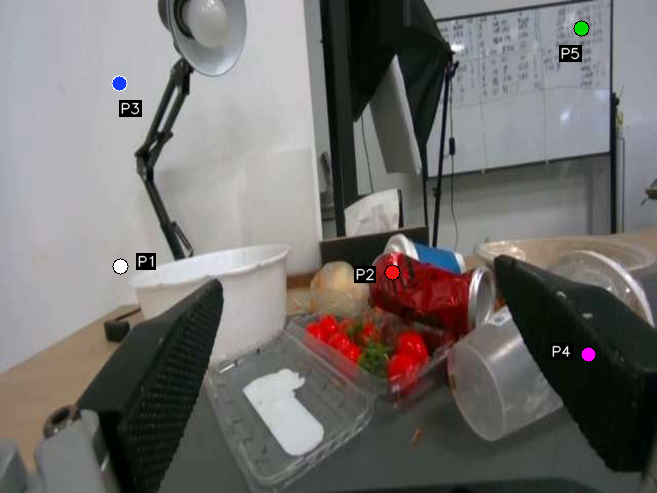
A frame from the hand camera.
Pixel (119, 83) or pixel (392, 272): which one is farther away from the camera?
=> Pixel (119, 83).
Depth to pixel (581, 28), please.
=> 248.9 centimeters.
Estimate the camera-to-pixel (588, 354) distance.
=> 7.8 centimeters.
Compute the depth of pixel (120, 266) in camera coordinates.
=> 80.8 centimeters.
